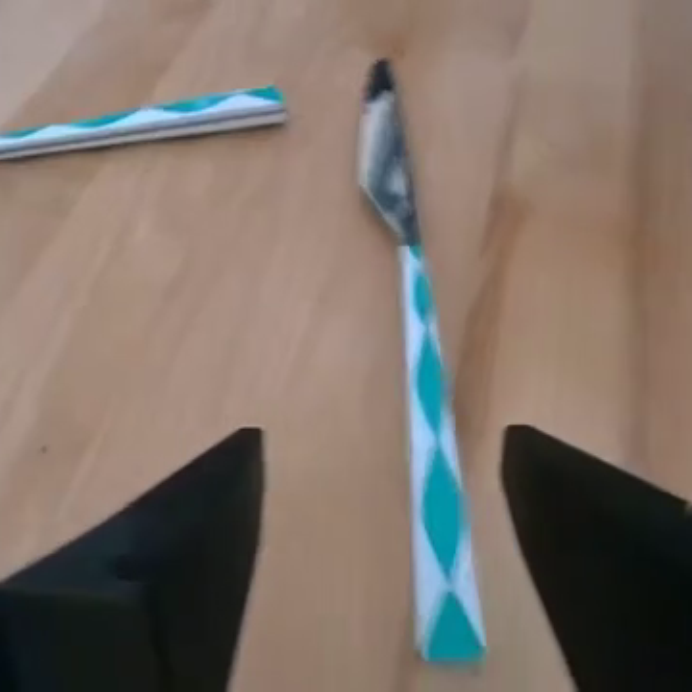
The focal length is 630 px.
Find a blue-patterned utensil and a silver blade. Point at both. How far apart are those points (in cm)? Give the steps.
Blue-patterned utensil: pixel (243, 108), depth ≈ 22.9 cm
Silver blade: pixel (387, 185), depth ≈ 21.9 cm
Difference in the image plane ≈ 6.1 cm
Depth difference = 22.9 − 21.9 = 1.0 cm
Distance = √(difference in the image plane² + depth difference²) = √(6.1² + 1.0²) = 6.2 cm
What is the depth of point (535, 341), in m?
0.187
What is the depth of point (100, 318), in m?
0.192
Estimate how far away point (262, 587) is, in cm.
15.0
